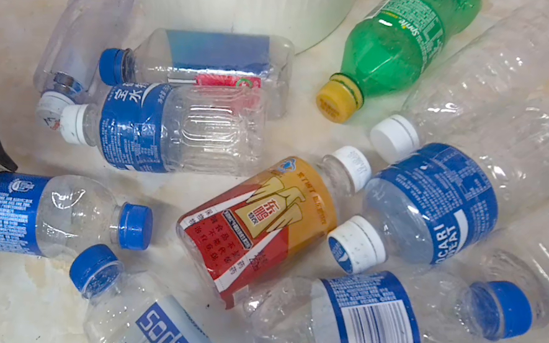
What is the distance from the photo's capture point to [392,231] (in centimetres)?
27.2

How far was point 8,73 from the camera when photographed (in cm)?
38.8

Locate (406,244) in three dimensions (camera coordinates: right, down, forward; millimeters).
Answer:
(76, 42, 270)

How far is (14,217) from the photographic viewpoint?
0.821 feet

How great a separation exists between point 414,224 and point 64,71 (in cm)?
28.0

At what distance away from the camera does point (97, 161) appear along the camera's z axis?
1.116ft

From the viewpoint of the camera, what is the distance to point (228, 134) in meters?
0.291

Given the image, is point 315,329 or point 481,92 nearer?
point 315,329

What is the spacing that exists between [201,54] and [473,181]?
0.671 feet

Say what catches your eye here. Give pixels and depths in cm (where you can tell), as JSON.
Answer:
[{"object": "blue-labelled clear bottle", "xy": [54, 216]}, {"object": "plastic bottles", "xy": [258, 203], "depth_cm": 26.2}]

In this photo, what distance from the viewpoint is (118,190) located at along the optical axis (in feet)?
1.074

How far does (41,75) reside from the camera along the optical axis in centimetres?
32.7

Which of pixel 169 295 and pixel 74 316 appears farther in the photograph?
pixel 74 316

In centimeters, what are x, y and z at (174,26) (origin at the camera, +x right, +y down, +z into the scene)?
(-9.3, -12.1, 37.2)

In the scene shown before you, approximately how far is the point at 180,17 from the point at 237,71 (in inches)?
3.26

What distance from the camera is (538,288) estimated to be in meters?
0.257

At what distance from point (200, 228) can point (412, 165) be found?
135mm
